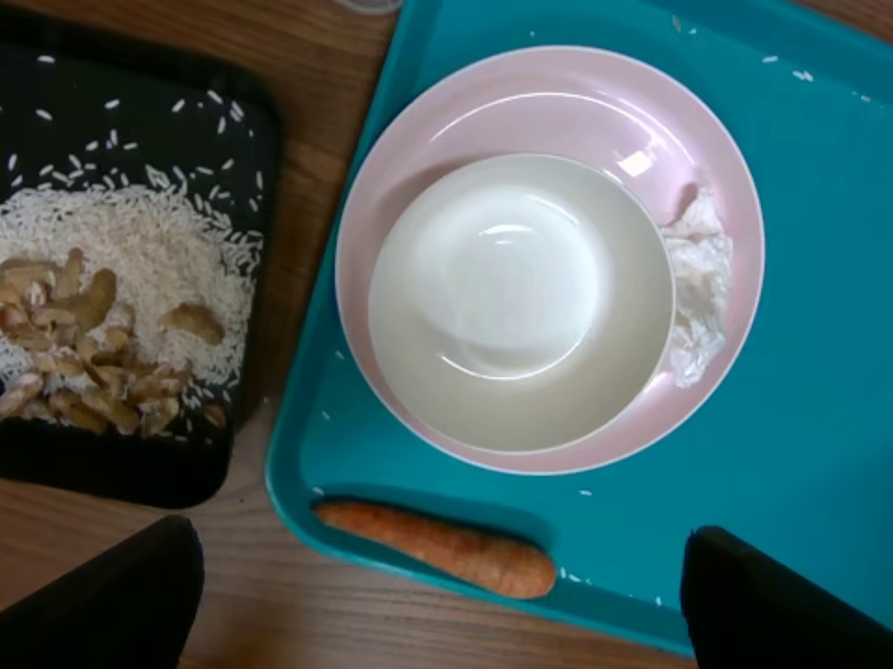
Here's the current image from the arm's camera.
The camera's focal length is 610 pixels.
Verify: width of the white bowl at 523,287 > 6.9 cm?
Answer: Yes
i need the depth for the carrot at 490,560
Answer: Around 29.3 cm
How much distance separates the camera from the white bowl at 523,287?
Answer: Around 27.7 cm
